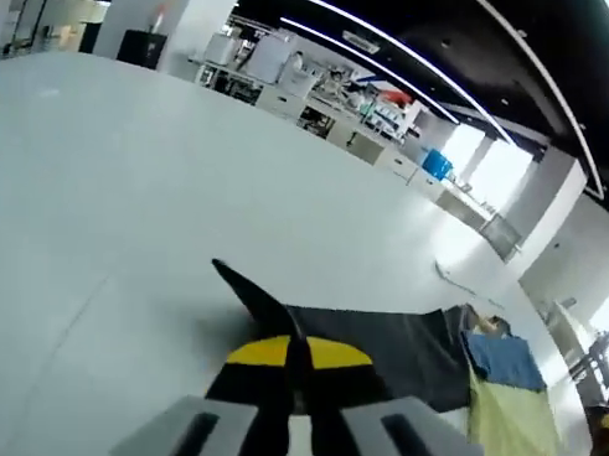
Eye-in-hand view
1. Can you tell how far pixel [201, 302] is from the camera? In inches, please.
7.9in
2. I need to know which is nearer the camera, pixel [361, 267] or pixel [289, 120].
pixel [361, 267]
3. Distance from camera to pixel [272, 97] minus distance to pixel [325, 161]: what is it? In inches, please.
54.1in
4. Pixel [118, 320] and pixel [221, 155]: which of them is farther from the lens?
pixel [221, 155]
